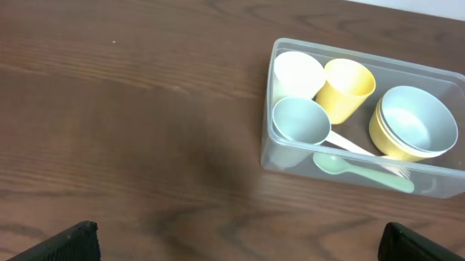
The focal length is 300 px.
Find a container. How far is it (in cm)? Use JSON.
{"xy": [433, 174], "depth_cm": 36.7}
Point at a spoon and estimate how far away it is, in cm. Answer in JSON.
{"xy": [335, 165], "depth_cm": 38.3}
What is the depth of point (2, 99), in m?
0.43
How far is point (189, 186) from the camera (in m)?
0.40
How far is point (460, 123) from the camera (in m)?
0.44
